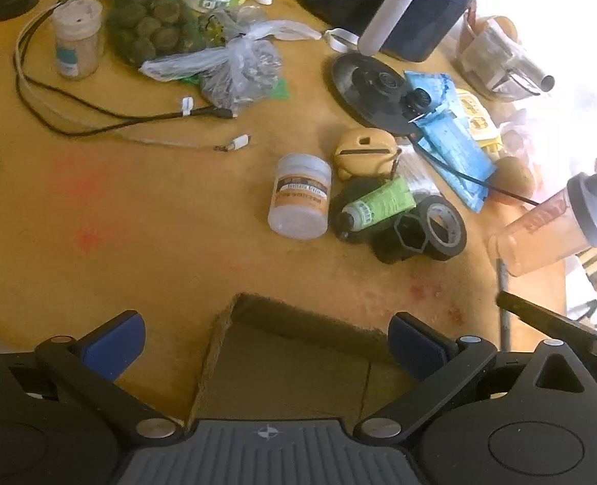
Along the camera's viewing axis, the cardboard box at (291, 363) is 30.0 cm out.
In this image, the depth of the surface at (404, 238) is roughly 36.9 cm.
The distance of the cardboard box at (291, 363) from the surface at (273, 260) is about 8.6 cm.
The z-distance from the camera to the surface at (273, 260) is 32.5 cm.
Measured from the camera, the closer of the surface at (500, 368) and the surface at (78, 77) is the surface at (500, 368).
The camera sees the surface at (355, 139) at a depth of 36.7 cm.
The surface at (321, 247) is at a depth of 34.9 cm.
